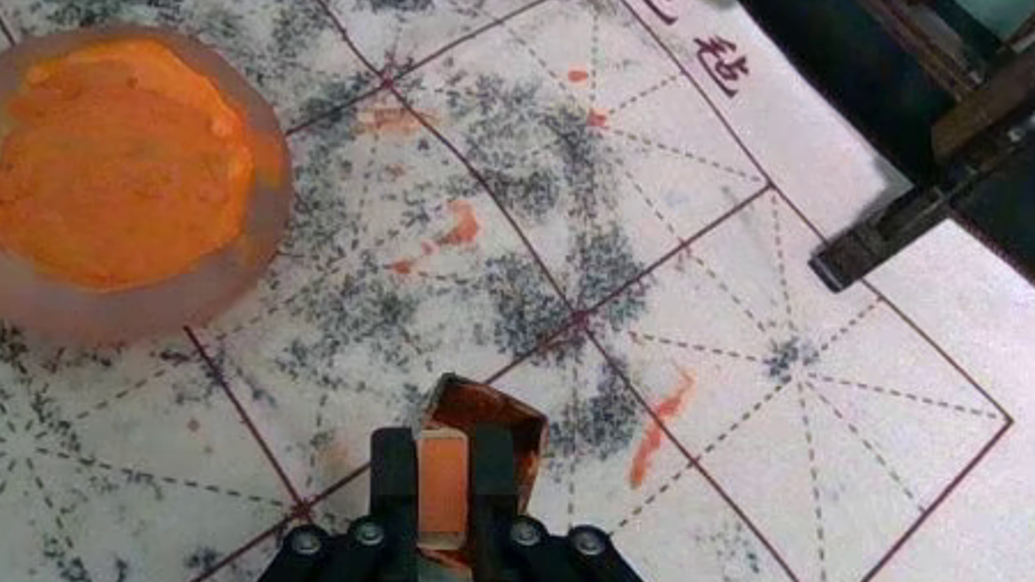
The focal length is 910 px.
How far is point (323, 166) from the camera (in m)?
0.28
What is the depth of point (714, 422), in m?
0.26
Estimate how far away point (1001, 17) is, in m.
0.37
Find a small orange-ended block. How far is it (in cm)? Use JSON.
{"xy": [440, 445], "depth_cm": 15.3}
